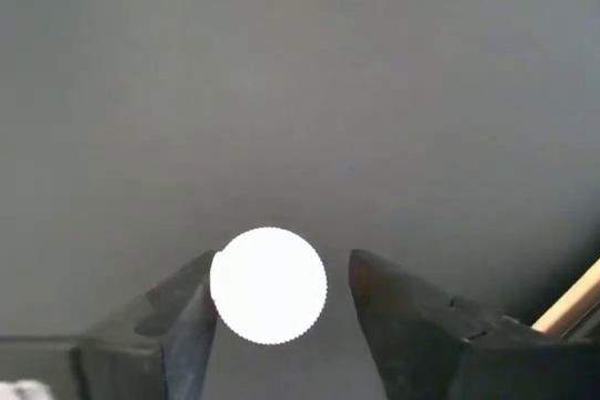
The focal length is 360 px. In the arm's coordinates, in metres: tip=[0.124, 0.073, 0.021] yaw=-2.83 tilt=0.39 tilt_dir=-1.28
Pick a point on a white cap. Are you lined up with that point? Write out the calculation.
White cap: at (225, 291)
Spot straight below the gripper: (284, 262)
Error right in the picture ≈ -0.016 m
Error up in the picture ≈ -0.003 m
Picture right, in the arm's axes = (cos(yaw), sin(yaw)) = (cos(-2.83), sin(-2.83)) = (-0.952, -0.307)
Picture up, in the arm's axes = (-sin(yaw), cos(yaw)) = (0.307, -0.952)
Move = error right × picture right + error up × picture up = -0.016 × (-0.952, -0.307) + (-0.003) × (0.307, -0.952) = (0.014, 0.008) m
Target = tip + move = (0.124, 0.073) + (0.014, 0.008) = (0.138, 0.081) m
Length of the move = √(0.014² + 0.008²) = 0.016 m
Lined up (within 0.02 m)? 0.016 < 0.02, so yes
